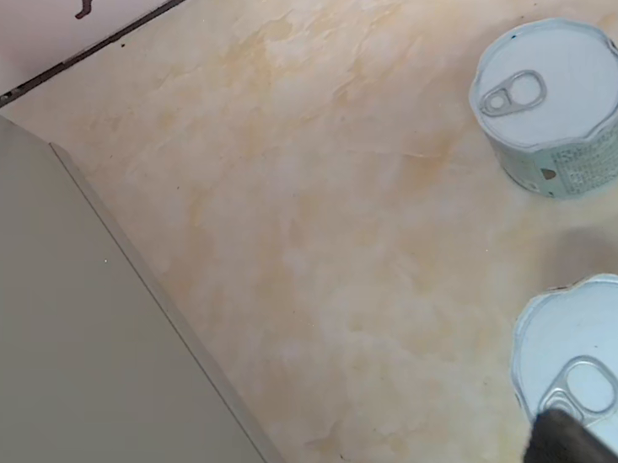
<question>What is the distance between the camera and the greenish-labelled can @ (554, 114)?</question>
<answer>29 centimetres from the camera.</answer>
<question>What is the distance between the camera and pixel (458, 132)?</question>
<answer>38 centimetres from the camera.</answer>
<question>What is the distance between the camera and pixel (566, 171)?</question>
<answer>31 centimetres from the camera.</answer>
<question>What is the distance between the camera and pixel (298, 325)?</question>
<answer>40 centimetres from the camera.</answer>
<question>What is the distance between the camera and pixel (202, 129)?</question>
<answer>50 centimetres from the camera.</answer>
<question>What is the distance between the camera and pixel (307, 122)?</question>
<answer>45 centimetres from the camera.</answer>
